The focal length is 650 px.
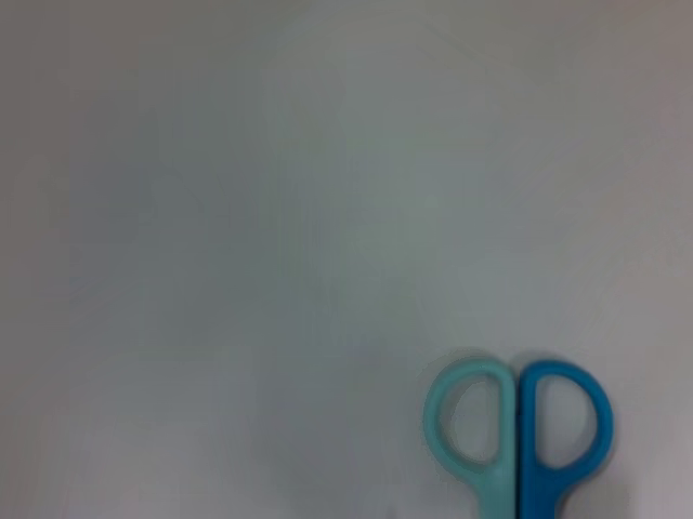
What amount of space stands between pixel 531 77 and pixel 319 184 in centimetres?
7.1

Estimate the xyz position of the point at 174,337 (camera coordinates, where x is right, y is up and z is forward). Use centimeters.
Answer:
(-5.5, -2.4, 20.2)

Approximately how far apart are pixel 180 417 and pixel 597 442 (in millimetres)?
122

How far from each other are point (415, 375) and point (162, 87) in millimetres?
119

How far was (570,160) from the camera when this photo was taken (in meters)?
0.20

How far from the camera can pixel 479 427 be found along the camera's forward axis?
0.19 meters

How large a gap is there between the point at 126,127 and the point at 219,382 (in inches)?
3.35

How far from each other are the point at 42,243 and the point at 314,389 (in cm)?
9.7

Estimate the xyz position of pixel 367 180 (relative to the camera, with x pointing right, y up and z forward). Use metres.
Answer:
(0.004, 0.025, 0.200)

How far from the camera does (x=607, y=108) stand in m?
0.20

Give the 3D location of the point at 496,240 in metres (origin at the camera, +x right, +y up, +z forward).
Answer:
(0.043, 0.006, 0.195)

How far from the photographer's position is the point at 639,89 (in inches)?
7.64

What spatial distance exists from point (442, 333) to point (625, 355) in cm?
5.2

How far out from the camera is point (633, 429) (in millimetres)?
189

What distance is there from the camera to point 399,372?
0.641ft

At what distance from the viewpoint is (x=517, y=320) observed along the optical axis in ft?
0.63

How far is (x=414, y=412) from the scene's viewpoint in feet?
0.64

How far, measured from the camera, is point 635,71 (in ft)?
0.64
